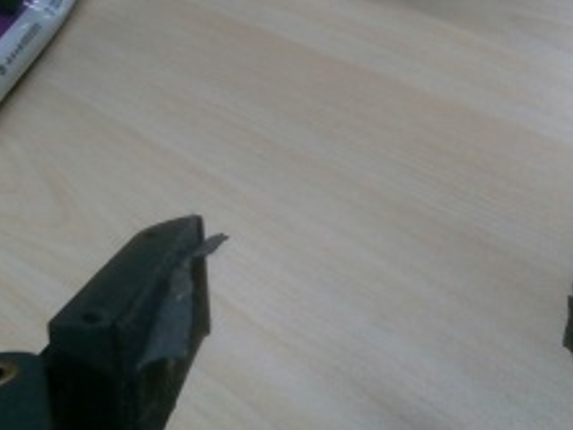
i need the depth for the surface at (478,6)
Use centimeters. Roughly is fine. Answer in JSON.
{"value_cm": 26}
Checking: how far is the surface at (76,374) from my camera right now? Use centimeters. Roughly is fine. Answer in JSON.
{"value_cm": 7}
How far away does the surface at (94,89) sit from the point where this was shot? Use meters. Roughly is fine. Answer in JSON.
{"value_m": 0.26}
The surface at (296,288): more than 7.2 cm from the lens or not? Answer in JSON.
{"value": true}
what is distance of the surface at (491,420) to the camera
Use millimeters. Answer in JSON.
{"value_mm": 145}
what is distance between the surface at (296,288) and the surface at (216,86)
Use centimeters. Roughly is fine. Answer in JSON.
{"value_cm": 11}
